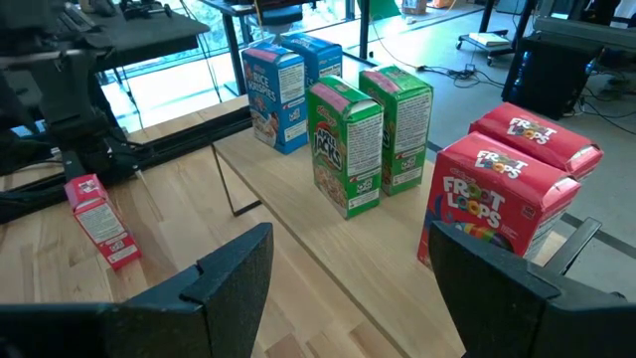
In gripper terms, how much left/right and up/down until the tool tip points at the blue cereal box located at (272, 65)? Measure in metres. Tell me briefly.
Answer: 0.069 meters to the left and 0.049 meters up.
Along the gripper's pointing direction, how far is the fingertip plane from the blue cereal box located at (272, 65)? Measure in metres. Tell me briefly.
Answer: 0.285 meters forward.
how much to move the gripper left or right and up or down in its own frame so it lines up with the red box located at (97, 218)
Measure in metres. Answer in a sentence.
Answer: The gripper should go 0.308 meters to the left and 0.138 meters down.
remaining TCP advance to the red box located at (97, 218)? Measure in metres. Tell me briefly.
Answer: Looks like 0.277 meters.
